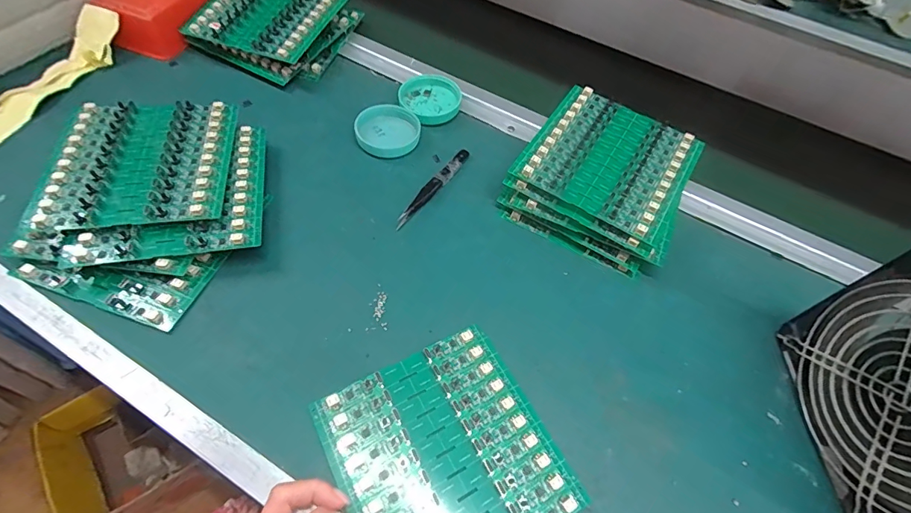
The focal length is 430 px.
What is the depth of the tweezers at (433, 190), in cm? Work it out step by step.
Opposite edges: (468, 151), (397, 222)
Real span across the view ≈ 9.5 cm
Span in pixels = √((468 - 397)² + (222 - 151)²) = 100 px
Distance = focal length · real span / span in pixels = 430 · 9.5 / 100 = 40.9 cm
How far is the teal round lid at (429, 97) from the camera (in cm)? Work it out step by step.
Opposite edges: (398, 99), (462, 99)
Real span across the view ≈ 7.0 cm
Span in pixels = 462 - 398 = 64 px
Distance = focal length · real span / span in pixels = 430 · 7.0 / 64 = 47.0 cm
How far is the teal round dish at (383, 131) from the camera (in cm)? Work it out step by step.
Opposite edges: (353, 129), (421, 129)
Real span across the view ≈ 7.0 cm
Span in pixels = 421 - 353 = 68 px
Distance = focal length · real span / span in pixels = 430 · 7.0 / 68 = 44.3 cm
